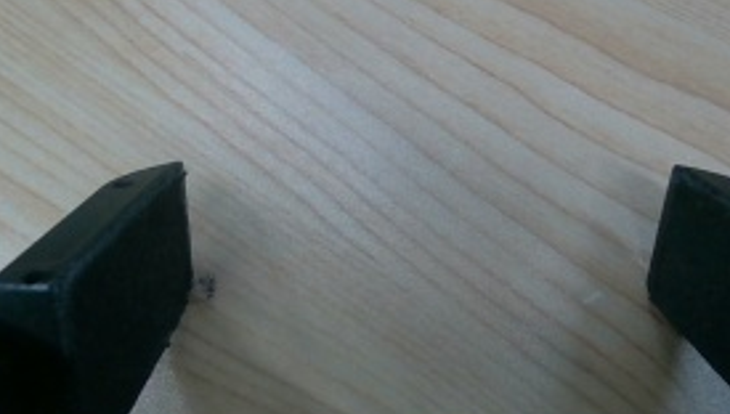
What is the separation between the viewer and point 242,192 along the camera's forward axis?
11.0cm

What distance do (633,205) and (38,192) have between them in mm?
113

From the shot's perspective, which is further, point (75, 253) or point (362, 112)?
point (362, 112)

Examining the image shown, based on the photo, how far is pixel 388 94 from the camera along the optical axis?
0.119 m

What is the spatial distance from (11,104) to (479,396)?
108 mm

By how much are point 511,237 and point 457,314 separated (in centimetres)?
1.8

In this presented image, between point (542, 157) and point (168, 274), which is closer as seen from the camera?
point (168, 274)

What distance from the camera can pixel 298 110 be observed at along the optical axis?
118mm

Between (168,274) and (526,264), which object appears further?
(526,264)

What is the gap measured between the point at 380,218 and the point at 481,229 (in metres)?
0.019

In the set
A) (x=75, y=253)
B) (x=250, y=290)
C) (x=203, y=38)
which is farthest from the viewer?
(x=203, y=38)

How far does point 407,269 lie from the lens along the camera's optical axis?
10.4 centimetres

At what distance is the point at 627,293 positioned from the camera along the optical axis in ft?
0.335

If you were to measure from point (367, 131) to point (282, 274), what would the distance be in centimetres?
3.3

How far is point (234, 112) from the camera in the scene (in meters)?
0.118

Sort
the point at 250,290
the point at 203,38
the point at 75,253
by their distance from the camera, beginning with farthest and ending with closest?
1. the point at 203,38
2. the point at 250,290
3. the point at 75,253

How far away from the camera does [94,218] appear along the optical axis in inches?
2.81

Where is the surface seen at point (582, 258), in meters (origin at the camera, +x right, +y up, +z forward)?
(0.039, -0.009, 0.105)

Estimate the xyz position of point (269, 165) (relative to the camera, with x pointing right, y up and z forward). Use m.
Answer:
(-0.019, 0.008, 0.112)

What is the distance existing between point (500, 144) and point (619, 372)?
0.046 m

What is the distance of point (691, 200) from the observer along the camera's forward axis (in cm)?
8.1

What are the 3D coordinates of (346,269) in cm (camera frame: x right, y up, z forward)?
(-0.3, -1.1, 10.4)

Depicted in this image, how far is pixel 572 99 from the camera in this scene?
11.8cm
